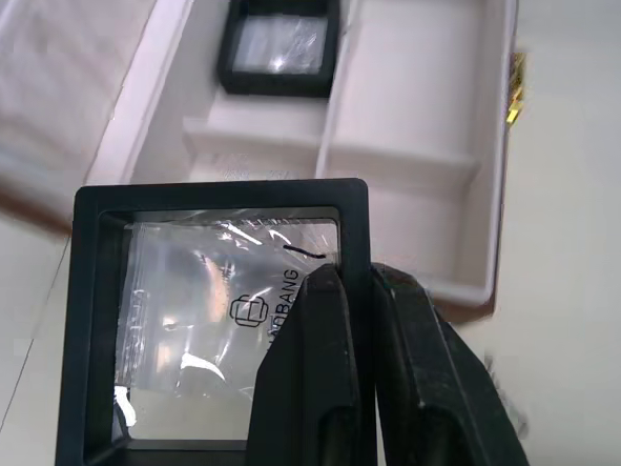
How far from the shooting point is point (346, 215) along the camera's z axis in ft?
0.312

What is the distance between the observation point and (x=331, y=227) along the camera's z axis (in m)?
0.105

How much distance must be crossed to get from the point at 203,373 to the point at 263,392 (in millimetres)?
41

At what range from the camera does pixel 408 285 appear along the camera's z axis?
8.2cm

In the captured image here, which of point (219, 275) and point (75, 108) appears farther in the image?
point (75, 108)

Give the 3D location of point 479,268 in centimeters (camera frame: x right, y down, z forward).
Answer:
(7.1, 1.5, 17.1)

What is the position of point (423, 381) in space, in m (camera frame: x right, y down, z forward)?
(0.016, 0.021, 0.059)

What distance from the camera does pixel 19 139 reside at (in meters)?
0.165

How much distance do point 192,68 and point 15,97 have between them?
92mm

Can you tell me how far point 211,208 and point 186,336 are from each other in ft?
0.104

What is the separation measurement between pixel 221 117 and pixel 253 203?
17.2cm

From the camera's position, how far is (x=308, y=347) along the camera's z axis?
0.064 metres

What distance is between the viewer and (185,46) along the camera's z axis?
0.731 feet

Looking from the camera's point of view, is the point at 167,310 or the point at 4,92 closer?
the point at 167,310

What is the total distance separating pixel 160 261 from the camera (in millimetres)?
106

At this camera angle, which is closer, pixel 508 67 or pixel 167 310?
pixel 167 310

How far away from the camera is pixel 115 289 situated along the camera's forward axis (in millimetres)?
102

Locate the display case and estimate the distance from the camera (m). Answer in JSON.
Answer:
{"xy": [206, 333], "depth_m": 0.100}
